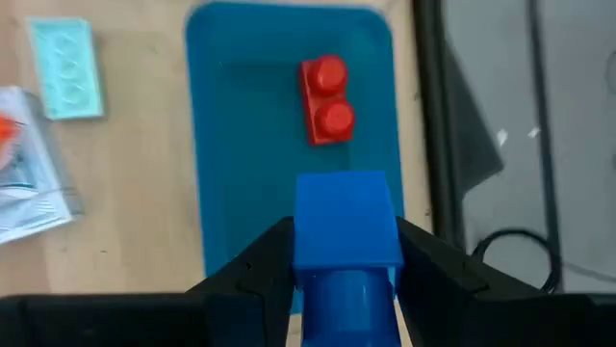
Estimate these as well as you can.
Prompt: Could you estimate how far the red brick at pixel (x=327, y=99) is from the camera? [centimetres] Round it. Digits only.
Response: 23

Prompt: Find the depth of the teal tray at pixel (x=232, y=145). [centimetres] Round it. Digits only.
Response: 24

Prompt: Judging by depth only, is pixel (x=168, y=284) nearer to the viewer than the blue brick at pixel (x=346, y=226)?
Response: No.

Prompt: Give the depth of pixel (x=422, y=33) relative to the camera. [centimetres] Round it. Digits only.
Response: 27

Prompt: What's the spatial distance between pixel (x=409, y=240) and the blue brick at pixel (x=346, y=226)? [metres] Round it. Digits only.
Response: 0.02

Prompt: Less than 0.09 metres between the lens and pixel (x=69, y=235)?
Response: No.

